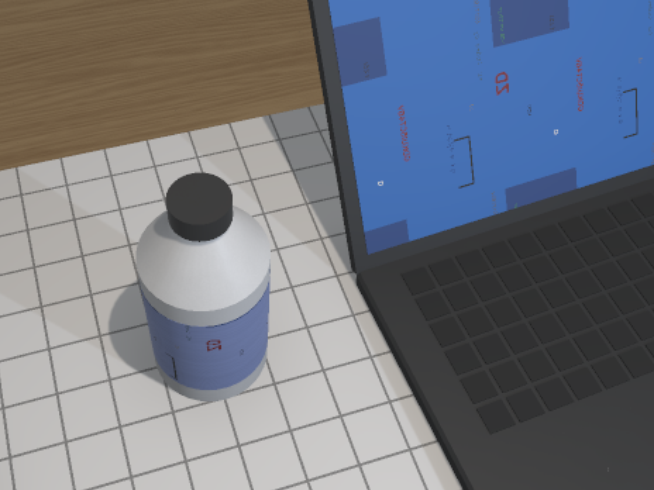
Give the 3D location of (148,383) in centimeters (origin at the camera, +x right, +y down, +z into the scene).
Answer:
(-10.2, 8.0, 47.9)

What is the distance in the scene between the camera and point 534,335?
504 mm

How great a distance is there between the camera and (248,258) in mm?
399

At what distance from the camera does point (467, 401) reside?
47.5 centimetres

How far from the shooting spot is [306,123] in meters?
0.605

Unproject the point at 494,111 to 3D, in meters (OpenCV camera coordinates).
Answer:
(0.102, -0.081, 0.518)

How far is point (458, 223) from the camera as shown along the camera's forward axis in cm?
53.5

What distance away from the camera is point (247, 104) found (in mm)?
1867

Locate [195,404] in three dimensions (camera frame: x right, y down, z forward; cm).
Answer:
(-7.5, 9.0, 47.4)

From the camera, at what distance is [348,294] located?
0.524 m

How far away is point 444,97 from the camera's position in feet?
1.649

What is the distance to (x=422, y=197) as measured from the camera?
519 mm
